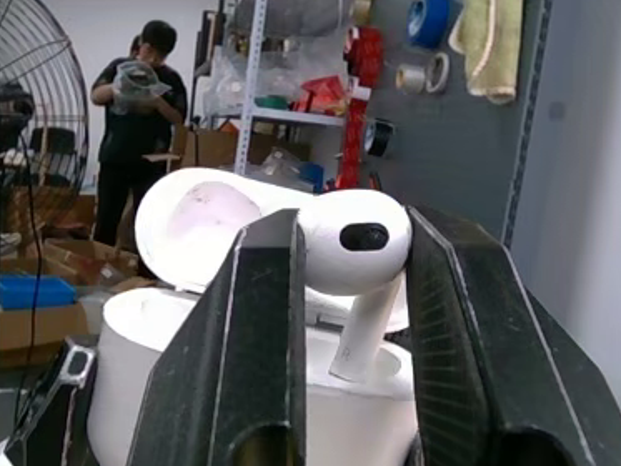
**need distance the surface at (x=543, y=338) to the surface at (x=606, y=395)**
Close to 0.008 m.

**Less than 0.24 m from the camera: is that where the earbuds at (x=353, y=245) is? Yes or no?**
yes

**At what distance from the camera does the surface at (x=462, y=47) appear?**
Somewhere near 1.021 m.

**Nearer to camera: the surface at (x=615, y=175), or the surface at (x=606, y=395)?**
The closer one is the surface at (x=606, y=395).

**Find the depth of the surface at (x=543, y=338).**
Looks like 0.066 m.

